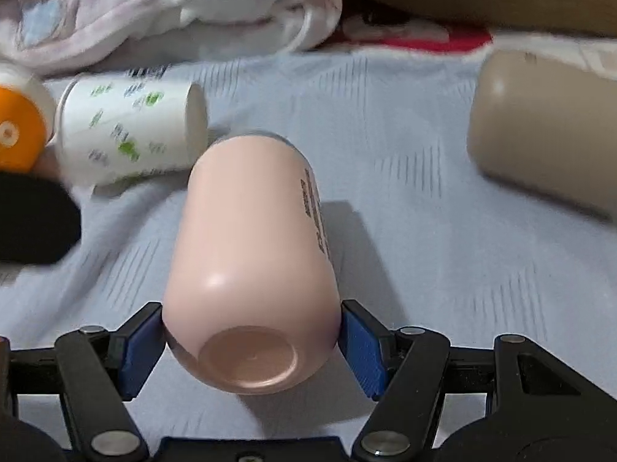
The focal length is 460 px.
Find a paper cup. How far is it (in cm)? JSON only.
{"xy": [114, 127], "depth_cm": 25.4}
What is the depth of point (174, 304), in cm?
12.8
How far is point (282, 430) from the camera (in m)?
0.171
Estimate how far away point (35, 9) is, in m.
0.390
